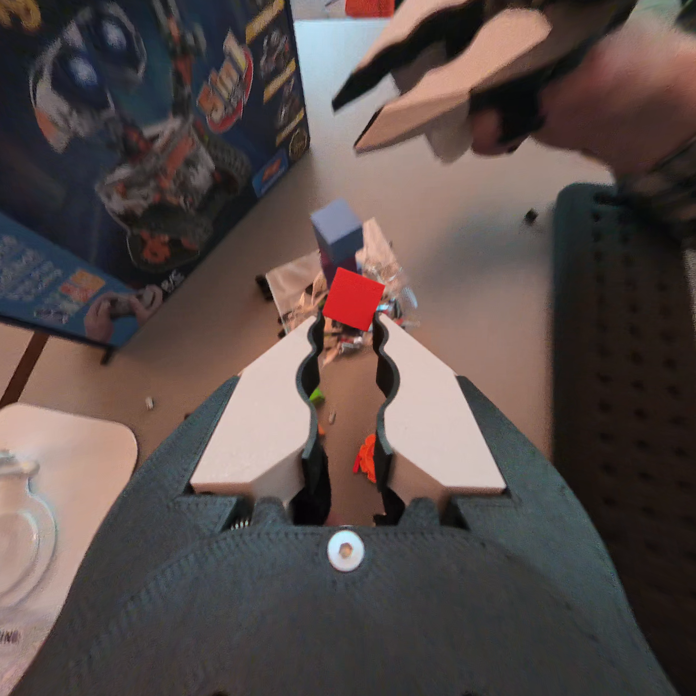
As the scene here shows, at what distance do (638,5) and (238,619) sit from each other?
598 mm

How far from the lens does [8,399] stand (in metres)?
0.30

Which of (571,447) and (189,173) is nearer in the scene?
(571,447)

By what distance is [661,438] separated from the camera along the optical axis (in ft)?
0.69

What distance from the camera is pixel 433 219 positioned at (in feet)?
1.00

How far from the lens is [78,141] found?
0.585 ft

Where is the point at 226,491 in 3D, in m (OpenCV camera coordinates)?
(-0.026, 0.031, 0.063)

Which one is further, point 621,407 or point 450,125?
point 621,407

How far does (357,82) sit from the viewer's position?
0.562 ft

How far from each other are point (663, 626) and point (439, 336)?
0.757 feet

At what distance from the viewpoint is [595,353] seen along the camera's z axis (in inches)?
9.07

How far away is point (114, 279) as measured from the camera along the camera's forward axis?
0.25 metres

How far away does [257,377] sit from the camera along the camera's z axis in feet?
0.31

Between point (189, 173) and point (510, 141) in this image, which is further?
point (189, 173)

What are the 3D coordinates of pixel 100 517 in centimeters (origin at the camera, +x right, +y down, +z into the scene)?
(-21.3, 14.6, 25.1)

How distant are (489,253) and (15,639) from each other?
0.49 m

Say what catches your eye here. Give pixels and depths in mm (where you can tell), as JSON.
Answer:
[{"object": "clear glass jar", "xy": [20, 527]}, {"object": "small red cube", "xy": [353, 298], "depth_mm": 144}]

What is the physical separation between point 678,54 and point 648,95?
19 mm
